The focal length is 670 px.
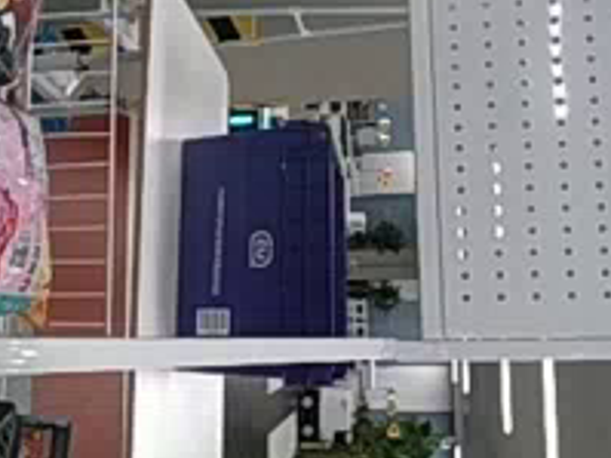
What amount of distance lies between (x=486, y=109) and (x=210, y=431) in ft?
3.877

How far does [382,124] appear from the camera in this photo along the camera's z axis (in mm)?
7478

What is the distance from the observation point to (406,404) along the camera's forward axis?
7.640m

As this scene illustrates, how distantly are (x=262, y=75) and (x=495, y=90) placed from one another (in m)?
2.213

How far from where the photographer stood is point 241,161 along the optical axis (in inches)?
55.69

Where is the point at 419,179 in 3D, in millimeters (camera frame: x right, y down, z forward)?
(85, -37, 508)

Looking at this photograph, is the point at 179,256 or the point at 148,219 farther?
the point at 179,256

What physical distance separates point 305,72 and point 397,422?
18.760 ft

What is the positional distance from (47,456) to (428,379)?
6232 mm

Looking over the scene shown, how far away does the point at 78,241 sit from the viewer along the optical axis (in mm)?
1610

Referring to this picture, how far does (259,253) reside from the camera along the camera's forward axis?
1.362m

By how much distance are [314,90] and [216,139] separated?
1434 millimetres

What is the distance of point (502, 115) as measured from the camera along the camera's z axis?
20.03 inches

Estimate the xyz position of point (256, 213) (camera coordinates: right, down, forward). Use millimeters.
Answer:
(-103, -31, 1382)

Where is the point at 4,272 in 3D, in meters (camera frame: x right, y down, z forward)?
(-0.197, 0.028, 0.427)

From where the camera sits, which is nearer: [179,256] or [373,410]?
[179,256]

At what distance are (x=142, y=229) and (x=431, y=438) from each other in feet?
22.112

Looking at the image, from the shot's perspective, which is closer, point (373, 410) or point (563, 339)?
point (563, 339)

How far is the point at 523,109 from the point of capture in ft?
1.667

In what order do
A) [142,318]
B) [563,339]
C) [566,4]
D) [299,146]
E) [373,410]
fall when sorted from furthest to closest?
[373,410] > [299,146] > [142,318] > [566,4] > [563,339]

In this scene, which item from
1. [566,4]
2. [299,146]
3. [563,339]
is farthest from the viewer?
[299,146]

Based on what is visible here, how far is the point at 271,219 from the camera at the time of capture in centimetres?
137.1

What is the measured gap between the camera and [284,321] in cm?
131.5
